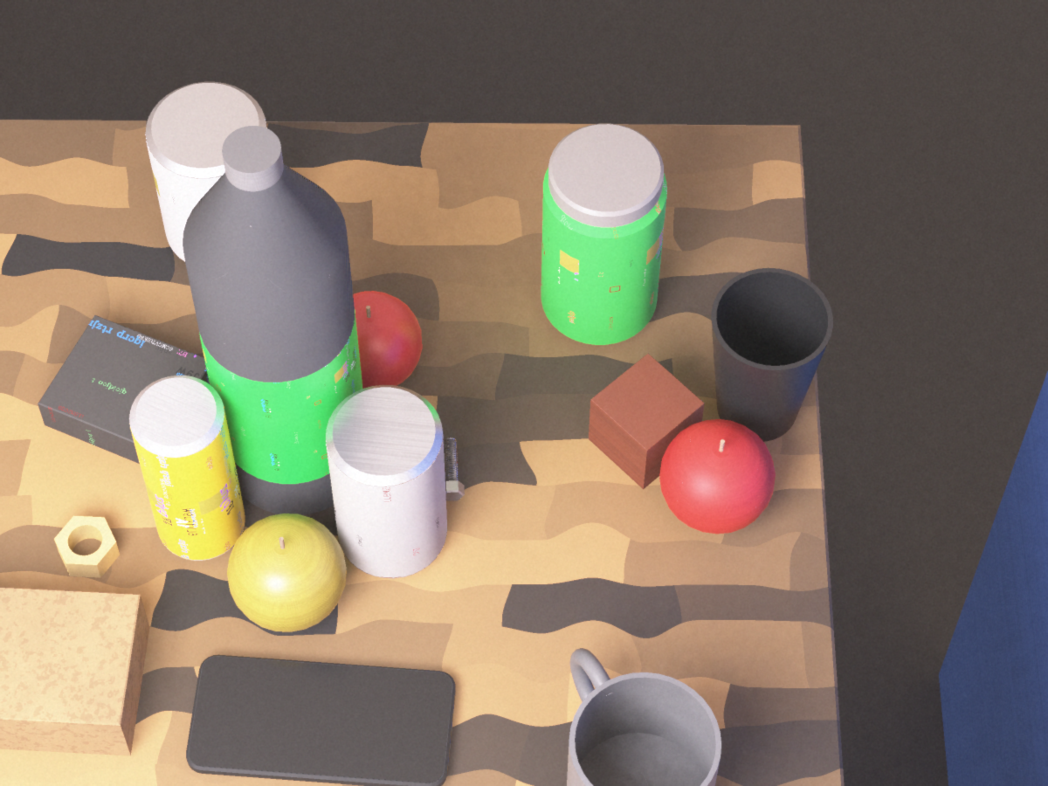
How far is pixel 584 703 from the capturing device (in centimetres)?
133.5

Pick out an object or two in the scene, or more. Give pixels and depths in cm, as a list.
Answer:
- nut [83, 532]: 146.9 cm
- phone [321, 722]: 140.7 cm

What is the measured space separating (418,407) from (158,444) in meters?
0.147

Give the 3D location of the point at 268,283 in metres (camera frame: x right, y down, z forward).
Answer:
(-0.134, -0.057, 1.280)

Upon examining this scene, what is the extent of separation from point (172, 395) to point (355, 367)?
0.106 metres

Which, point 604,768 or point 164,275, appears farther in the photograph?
point 164,275

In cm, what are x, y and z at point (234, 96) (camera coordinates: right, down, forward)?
(-17.9, -18.3, 151.2)

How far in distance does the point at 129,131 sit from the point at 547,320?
316 millimetres

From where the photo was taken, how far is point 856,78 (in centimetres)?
280.6

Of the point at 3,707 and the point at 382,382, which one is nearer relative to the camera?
the point at 3,707

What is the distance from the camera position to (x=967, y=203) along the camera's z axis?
2.715 m

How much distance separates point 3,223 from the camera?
159.6 cm

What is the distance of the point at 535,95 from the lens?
279.0 centimetres

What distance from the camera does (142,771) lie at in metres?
1.399

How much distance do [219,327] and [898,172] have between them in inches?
60.93

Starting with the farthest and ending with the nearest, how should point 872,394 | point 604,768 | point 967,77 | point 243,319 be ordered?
point 967,77 > point 872,394 > point 604,768 > point 243,319

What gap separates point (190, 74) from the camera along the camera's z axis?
9.198 ft

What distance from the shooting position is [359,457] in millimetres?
1367
